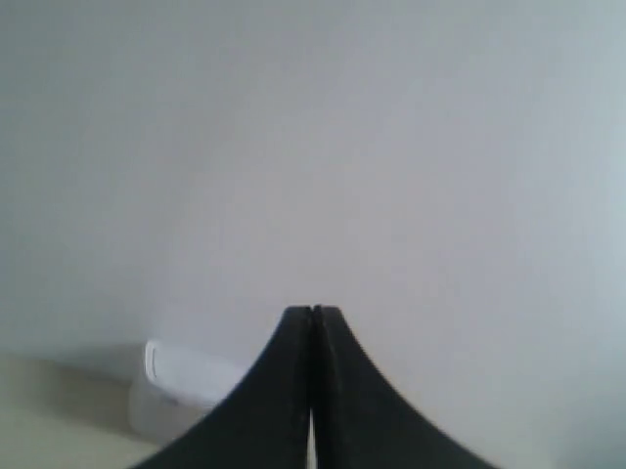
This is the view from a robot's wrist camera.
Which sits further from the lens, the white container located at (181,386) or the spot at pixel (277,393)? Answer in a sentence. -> In terms of distance to the camera, between the spot at pixel (277,393) and the white container located at (181,386) the larger belongs to the white container located at (181,386).
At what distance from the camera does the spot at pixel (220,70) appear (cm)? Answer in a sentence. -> In this image, the depth of the spot at pixel (220,70) is roughly 59.7cm.
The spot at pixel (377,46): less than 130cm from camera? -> yes
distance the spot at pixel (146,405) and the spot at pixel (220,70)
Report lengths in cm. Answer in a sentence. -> The real-world distance between the spot at pixel (146,405) and the spot at pixel (220,70) is approximately 40.9cm.
